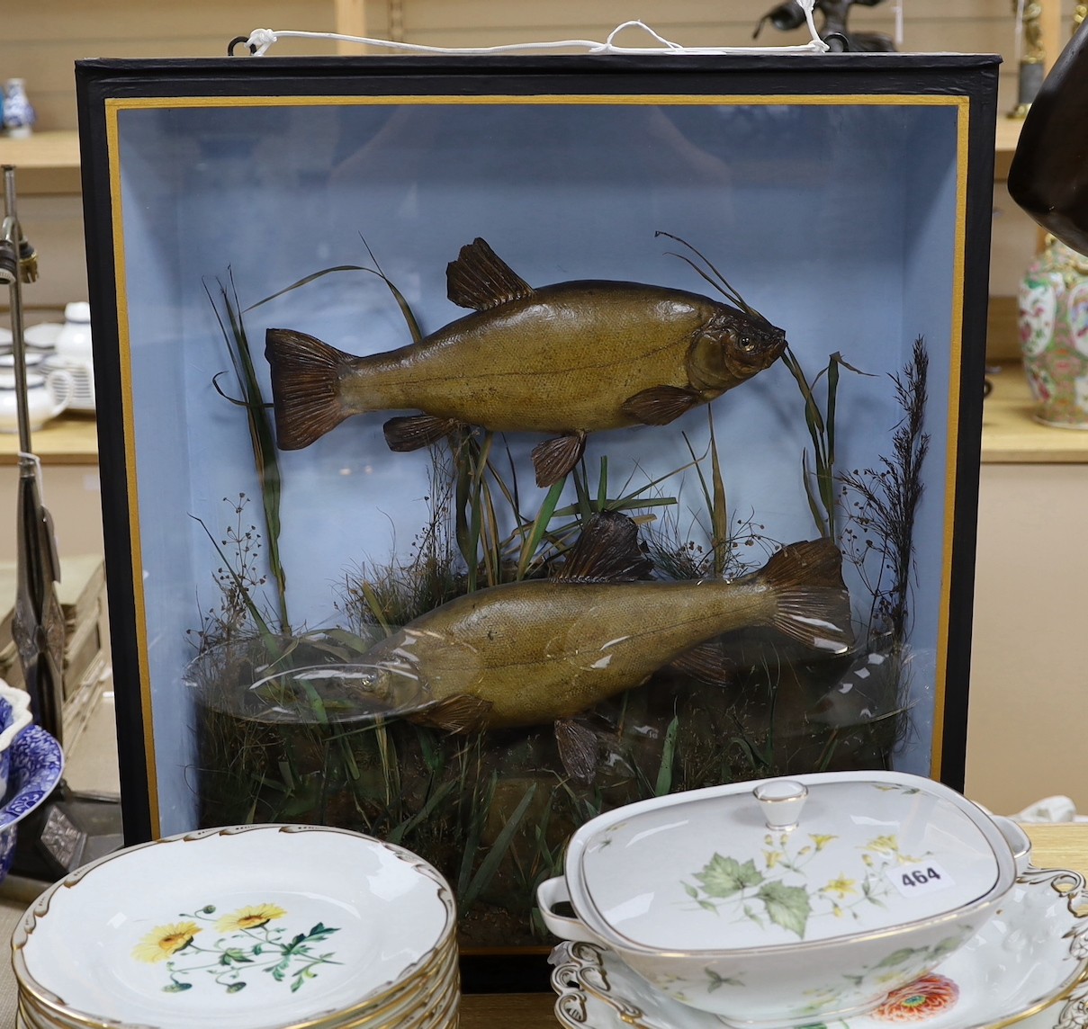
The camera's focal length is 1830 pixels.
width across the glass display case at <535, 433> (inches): 25.2
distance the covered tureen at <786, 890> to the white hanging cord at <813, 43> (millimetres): 594
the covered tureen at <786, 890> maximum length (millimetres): 285
